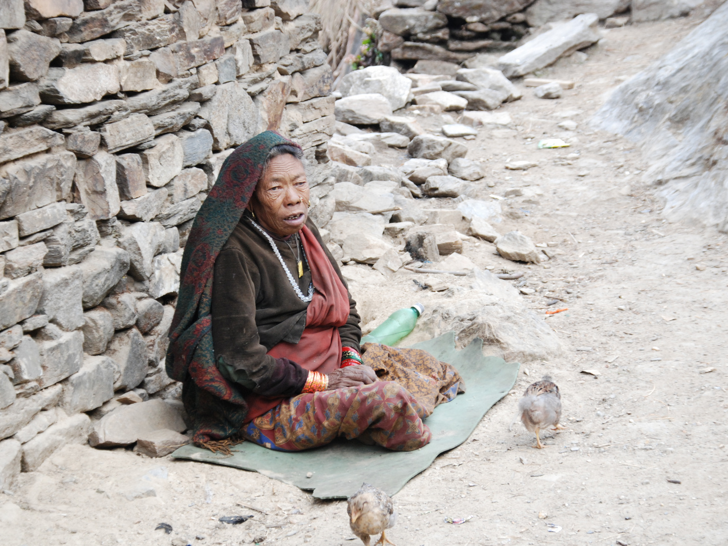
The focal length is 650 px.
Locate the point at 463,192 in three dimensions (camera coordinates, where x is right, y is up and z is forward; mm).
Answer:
(1072, 865, 7051)

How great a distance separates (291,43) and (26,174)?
2.66 meters

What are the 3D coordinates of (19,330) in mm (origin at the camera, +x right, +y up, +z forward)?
(-1397, -235, 2659)

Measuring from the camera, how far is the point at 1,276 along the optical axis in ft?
8.52

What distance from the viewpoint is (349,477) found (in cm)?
286

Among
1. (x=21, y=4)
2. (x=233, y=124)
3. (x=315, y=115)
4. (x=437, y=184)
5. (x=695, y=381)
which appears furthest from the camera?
(x=437, y=184)

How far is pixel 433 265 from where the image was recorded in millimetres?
5295

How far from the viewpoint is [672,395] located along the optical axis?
126 inches

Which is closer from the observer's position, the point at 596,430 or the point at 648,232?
the point at 596,430

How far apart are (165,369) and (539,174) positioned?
5273mm

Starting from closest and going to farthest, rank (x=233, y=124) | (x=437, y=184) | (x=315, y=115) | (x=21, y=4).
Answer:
(x=21, y=4) < (x=233, y=124) < (x=315, y=115) < (x=437, y=184)

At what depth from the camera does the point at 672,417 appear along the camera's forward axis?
2999mm

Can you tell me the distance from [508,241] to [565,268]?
55cm

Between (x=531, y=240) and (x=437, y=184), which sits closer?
(x=531, y=240)

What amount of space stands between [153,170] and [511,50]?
9.99 meters

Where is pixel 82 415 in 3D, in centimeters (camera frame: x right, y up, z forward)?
(-130, -66, 301)

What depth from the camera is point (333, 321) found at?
3.32 meters

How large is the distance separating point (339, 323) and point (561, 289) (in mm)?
2287

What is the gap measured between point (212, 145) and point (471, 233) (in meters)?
2.81

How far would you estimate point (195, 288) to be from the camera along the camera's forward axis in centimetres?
287

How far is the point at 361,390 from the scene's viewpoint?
2.92 meters

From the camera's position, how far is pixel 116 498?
265 centimetres

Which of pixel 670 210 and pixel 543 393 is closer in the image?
pixel 543 393
